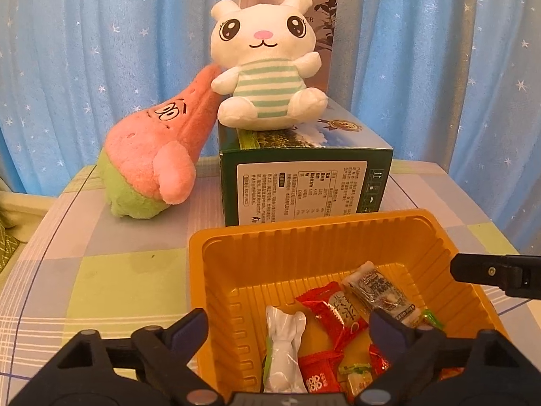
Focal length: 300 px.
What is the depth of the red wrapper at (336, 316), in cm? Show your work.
Physical size: about 6.1 cm
Opposite edges: (315, 288), (353, 338)
Size in the image = sqrt((353 - 315)^2 + (338 - 288)^2) = 63 px
Depth = focal length * physical size / size in the image = 300 * 6.1 / 63 = 29.0 cm
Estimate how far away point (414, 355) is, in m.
0.078
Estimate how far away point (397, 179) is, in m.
0.532
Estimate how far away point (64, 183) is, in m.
0.810
